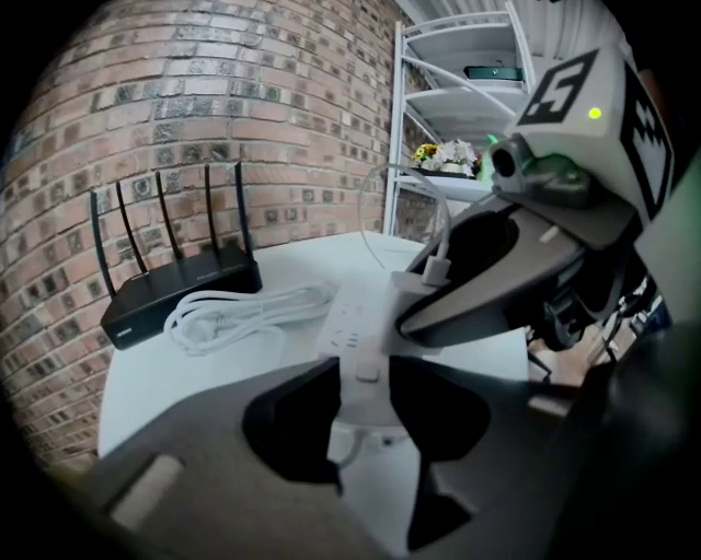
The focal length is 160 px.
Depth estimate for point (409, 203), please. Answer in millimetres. 966 millimetres
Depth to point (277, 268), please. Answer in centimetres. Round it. 33 centimetres
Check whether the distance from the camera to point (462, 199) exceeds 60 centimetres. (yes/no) Yes
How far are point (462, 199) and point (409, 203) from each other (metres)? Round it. 0.36 metres
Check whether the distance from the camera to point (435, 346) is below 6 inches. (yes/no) Yes
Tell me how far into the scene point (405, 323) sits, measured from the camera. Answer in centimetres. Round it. 9 centimetres
